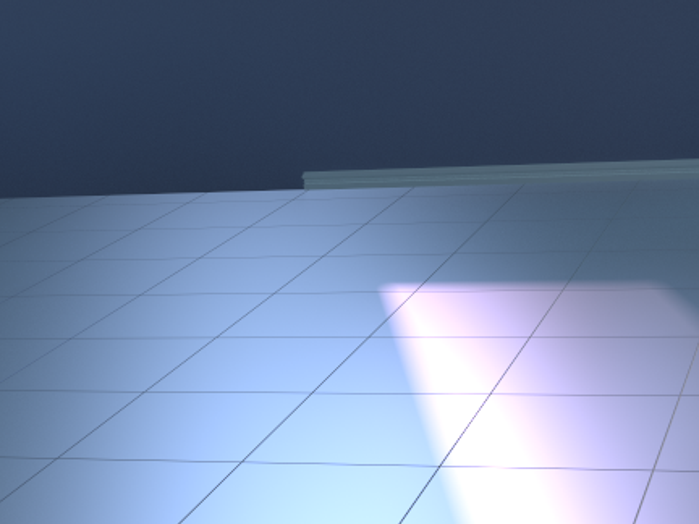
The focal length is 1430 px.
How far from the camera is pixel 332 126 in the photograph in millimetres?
4951

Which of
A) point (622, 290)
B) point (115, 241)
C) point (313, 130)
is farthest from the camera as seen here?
point (313, 130)

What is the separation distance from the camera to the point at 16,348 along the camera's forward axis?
142 inches

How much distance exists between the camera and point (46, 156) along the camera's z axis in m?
5.37

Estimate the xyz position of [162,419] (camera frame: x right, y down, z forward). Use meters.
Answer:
(-0.38, 0.32, 3.01)

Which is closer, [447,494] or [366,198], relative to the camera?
[447,494]

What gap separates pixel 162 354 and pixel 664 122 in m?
1.94

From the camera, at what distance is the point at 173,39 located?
506 centimetres

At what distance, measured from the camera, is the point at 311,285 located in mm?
3852

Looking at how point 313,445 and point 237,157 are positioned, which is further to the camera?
point 237,157

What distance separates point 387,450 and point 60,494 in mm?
595

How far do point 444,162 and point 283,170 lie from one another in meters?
0.58

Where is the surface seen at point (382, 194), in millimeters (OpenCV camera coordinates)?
(112, -225, 4829)

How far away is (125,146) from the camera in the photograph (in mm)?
5249

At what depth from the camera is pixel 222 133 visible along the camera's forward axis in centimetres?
510

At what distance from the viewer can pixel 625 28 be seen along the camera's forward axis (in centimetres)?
450

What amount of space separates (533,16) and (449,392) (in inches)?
78.6

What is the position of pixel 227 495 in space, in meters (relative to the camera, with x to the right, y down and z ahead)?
(-0.21, 0.41, 2.59)

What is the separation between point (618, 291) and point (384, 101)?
1611mm

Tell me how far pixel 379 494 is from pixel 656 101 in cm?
241

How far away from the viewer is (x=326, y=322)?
3517mm

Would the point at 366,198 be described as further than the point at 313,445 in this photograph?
Yes

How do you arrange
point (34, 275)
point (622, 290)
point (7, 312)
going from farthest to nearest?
point (34, 275) > point (7, 312) > point (622, 290)
